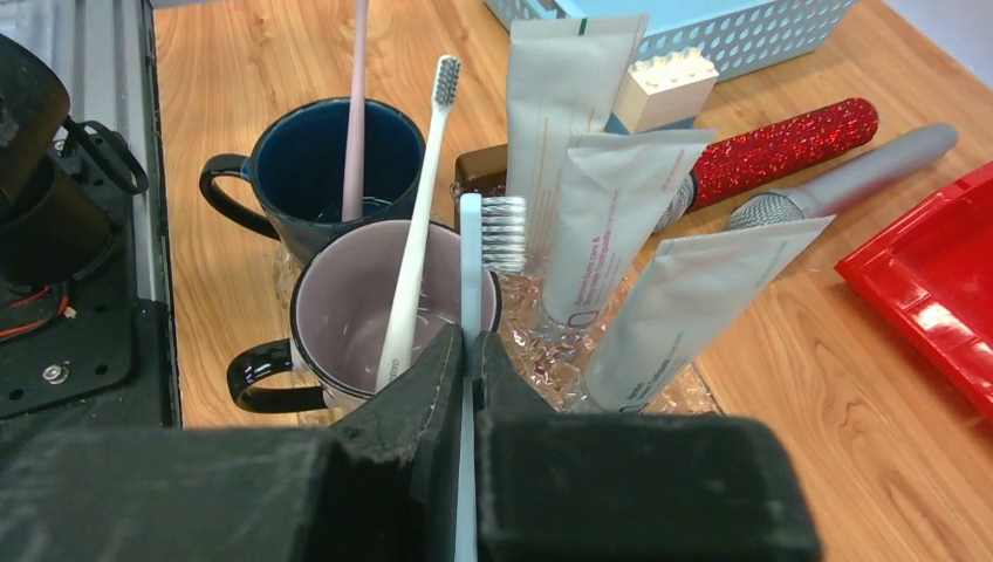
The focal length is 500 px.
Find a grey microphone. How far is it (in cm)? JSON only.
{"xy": [853, 182], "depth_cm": 34.4}
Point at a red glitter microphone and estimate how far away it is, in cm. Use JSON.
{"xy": [764, 155], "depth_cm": 35.2}
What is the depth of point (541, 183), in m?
0.226
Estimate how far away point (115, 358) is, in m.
0.276
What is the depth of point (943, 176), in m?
0.402
